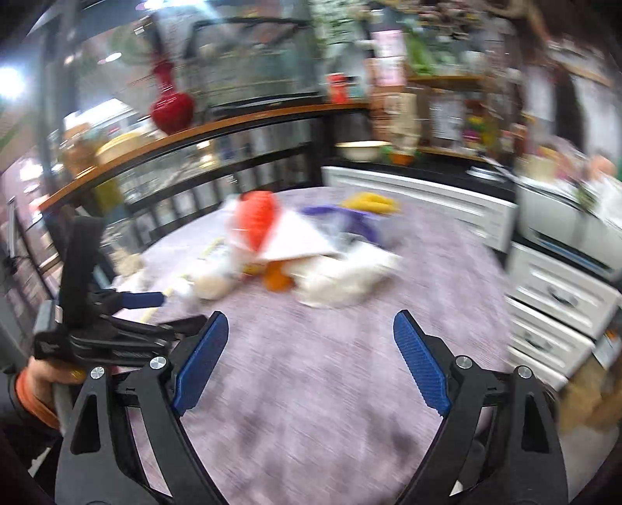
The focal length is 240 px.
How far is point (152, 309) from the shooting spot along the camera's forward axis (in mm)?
320

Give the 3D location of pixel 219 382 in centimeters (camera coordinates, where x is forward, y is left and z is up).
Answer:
(20.7, 9.6, -13.5)

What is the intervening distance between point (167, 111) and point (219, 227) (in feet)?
2.28

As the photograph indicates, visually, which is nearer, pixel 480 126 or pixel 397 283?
pixel 397 283

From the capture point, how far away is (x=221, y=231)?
1.830 feet

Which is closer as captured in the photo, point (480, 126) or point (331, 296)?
point (331, 296)

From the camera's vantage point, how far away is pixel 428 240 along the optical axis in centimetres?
37.9

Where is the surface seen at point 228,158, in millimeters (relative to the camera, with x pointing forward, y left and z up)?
(1370, 533, 590)

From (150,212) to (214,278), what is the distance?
121.3cm

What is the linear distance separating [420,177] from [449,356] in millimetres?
726

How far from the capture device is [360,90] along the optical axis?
3.315 feet

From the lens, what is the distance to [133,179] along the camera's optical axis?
111.0cm

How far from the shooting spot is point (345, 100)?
0.98 m

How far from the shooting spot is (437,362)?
0.07 meters

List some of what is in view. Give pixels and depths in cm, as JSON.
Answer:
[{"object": "red vase", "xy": [171, 105], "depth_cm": 76.0}]

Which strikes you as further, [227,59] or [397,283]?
[227,59]

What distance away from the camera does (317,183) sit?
1.64 metres

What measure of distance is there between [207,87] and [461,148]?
1.15 metres
